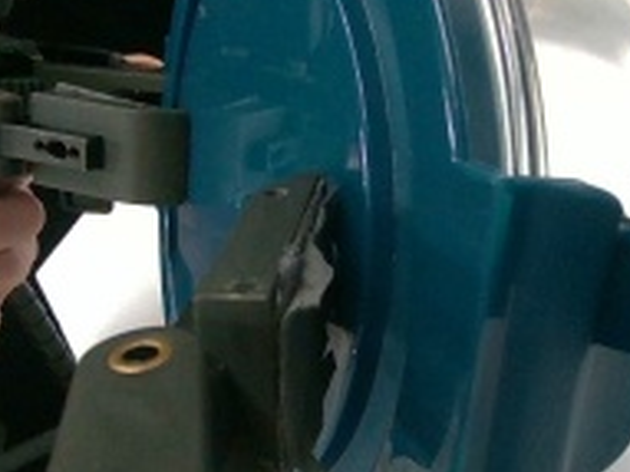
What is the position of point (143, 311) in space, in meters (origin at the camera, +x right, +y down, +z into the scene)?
(-0.085, 0.038, 0.388)

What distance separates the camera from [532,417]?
0.252 feet

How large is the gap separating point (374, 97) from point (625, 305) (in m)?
0.040

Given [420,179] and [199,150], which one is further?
[199,150]

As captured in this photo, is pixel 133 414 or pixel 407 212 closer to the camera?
pixel 133 414

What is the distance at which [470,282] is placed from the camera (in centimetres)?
7.4

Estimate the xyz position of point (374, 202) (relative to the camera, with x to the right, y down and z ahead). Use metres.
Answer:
(0.008, -0.004, 0.088)

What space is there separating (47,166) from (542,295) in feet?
0.489

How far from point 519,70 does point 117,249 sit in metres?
0.392

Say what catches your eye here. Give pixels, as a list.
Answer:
- lid (288, 54)

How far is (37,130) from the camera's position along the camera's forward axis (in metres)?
0.182

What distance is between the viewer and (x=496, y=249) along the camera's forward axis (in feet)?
0.230

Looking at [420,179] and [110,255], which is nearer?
[420,179]

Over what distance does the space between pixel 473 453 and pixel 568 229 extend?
0.085 ft

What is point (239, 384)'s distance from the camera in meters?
0.070

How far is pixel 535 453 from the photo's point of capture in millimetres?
78

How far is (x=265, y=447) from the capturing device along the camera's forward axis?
0.070 meters

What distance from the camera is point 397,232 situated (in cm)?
8.7
